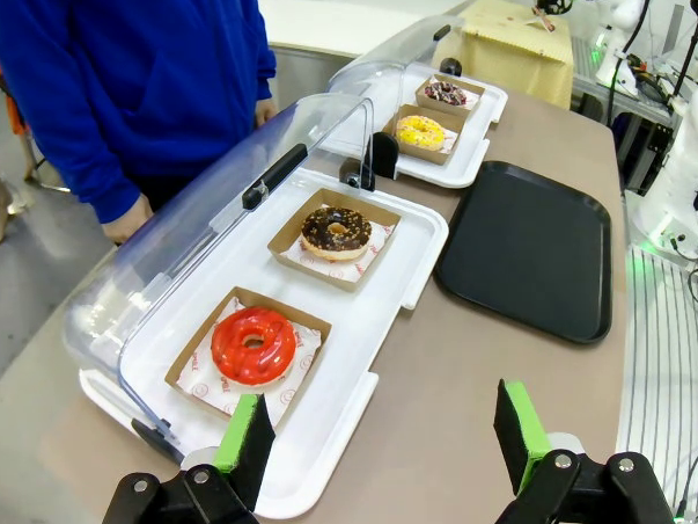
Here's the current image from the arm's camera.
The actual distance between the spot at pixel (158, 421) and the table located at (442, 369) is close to 12.2 inches.
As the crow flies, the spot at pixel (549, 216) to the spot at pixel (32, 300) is 78.5 inches.
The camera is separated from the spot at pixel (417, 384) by 17.7 inches.
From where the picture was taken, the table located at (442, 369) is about 18.2 inches away.
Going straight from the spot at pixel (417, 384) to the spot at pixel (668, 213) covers 31.1 inches.
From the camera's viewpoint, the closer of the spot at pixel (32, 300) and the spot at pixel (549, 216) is the spot at pixel (549, 216).
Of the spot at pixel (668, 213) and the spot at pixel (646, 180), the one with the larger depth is the spot at pixel (646, 180).
